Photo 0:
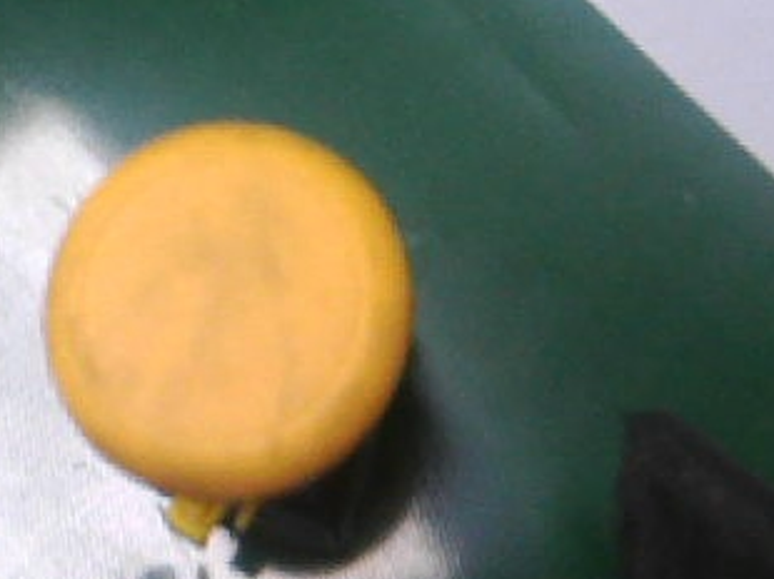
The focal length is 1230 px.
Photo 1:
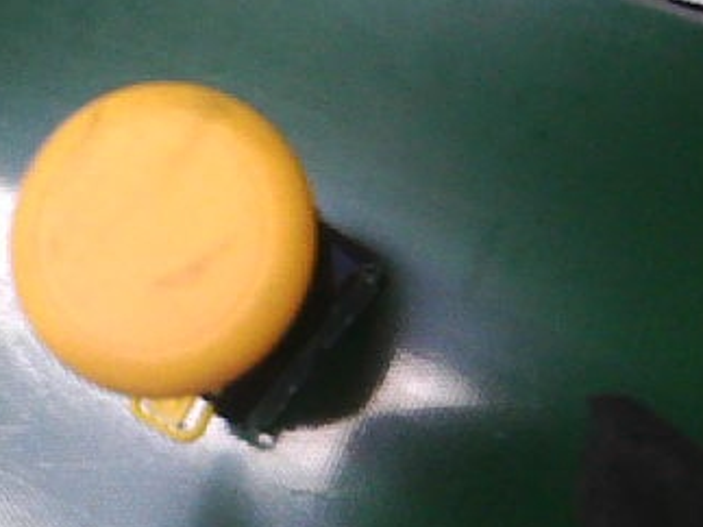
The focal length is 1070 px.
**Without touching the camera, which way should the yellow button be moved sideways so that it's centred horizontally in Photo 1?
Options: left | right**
right

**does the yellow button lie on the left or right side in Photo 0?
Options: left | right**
left

